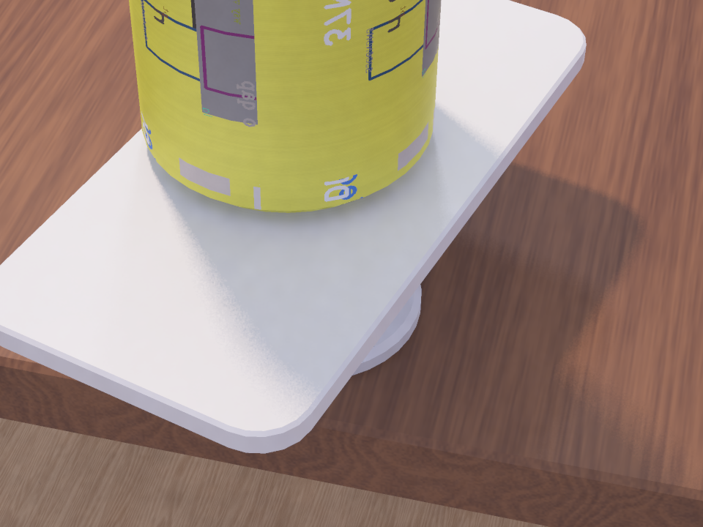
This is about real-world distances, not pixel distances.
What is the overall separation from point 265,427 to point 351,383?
0.308 feet

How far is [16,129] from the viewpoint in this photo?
552 millimetres

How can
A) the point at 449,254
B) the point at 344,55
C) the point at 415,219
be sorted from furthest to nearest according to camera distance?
the point at 449,254, the point at 415,219, the point at 344,55

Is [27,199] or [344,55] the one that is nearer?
[344,55]

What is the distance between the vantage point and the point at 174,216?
430 mm

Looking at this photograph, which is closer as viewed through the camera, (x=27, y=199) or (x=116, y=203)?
(x=116, y=203)

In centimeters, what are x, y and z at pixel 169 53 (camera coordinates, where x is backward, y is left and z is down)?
(-40.1, 4.6, -5.3)

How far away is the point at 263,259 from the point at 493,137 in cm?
8.2

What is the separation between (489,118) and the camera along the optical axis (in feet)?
1.515

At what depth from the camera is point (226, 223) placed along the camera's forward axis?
428 millimetres

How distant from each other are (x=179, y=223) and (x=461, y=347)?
0.331ft

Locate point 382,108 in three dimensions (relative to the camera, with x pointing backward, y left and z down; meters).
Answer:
(-0.410, -0.008, -0.040)

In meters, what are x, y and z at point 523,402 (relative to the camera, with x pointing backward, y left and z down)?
(-0.463, -0.050, 0.040)

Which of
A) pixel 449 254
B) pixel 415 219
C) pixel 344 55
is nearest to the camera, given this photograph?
pixel 344 55

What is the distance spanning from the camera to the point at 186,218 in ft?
1.408

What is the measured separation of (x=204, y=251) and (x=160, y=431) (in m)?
0.081

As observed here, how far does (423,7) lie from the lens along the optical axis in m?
0.402

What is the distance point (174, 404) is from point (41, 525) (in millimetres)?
1091

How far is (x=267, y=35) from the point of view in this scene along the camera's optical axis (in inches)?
15.11

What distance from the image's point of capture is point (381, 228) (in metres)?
0.427

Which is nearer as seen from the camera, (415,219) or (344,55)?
(344,55)

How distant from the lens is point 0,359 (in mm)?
474

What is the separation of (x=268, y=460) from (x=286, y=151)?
0.109 m
